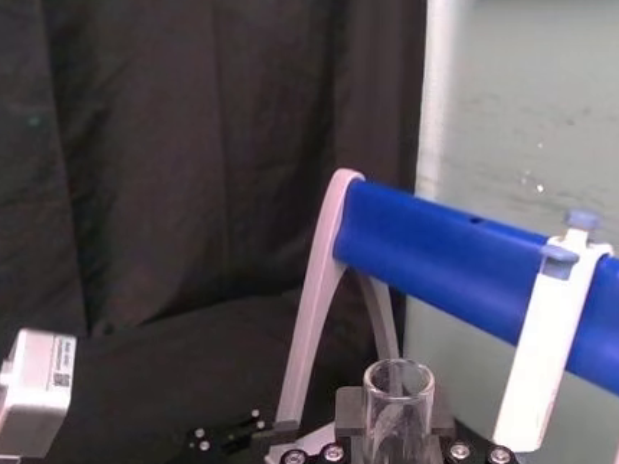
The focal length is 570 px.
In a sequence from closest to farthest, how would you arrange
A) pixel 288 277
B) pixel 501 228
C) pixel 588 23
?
pixel 501 228
pixel 588 23
pixel 288 277

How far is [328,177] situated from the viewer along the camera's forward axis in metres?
0.882

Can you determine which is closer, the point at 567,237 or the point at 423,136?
the point at 567,237

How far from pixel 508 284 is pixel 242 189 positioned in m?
0.521

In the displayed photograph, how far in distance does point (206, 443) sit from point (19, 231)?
0.428 metres

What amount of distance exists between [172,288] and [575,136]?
59.3 centimetres

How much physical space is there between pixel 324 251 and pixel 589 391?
1.840 ft

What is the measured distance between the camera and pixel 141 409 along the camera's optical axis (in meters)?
0.642

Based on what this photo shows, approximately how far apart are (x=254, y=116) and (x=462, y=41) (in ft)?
1.123

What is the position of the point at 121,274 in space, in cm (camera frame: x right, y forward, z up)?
(-24.9, 77.5, -5.6)

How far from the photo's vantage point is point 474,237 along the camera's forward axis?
0.379 metres

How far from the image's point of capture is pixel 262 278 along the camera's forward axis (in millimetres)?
890

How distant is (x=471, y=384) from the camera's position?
1012 mm

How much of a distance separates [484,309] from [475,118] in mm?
561

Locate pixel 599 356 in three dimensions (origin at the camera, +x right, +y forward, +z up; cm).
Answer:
(16.1, 30.4, -6.9)

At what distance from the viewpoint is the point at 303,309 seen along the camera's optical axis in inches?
20.32

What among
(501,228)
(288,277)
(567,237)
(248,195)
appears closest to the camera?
(567,237)

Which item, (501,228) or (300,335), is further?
(300,335)

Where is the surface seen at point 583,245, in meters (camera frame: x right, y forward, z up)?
(0.148, 0.297, -0.007)

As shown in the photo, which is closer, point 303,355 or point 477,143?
point 303,355

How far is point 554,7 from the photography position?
0.712 metres

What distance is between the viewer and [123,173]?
0.729m

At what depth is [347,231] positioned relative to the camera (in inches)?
18.88
